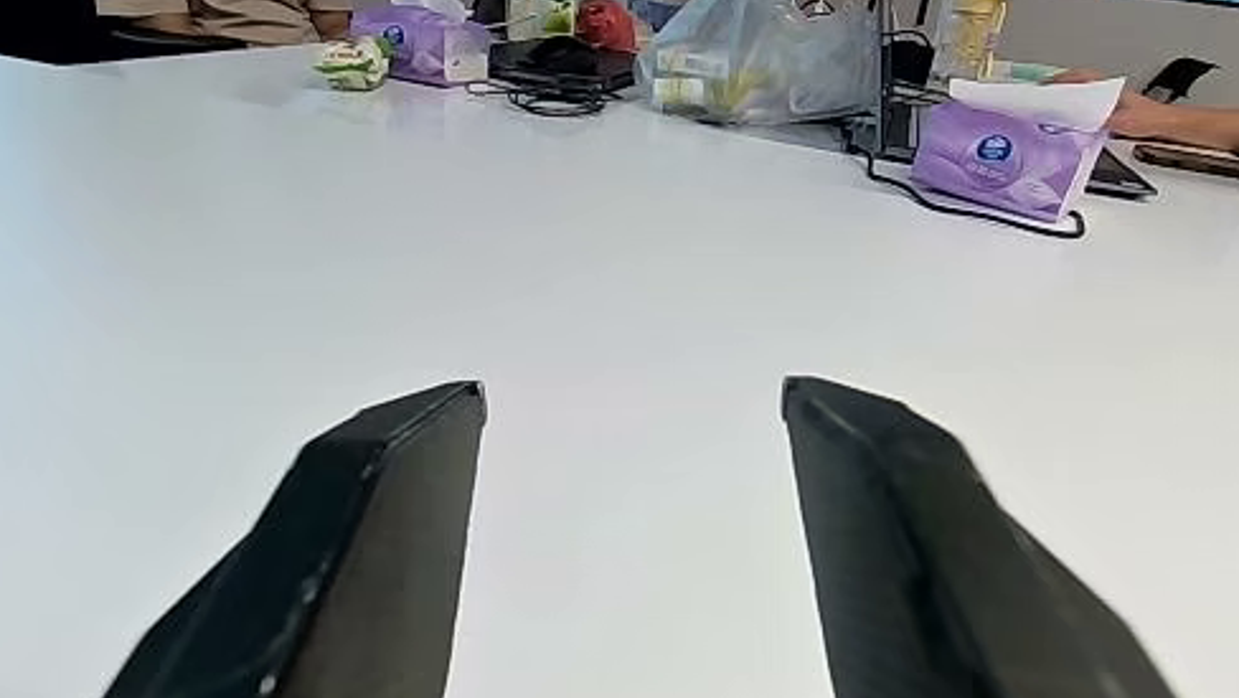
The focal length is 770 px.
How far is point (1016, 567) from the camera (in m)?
0.061
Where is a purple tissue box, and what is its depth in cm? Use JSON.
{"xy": [1021, 166], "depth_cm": 59.9}
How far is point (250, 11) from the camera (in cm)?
137.6
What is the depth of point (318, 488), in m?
0.068
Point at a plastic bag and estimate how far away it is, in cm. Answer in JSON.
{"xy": [740, 59], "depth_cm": 79.5}
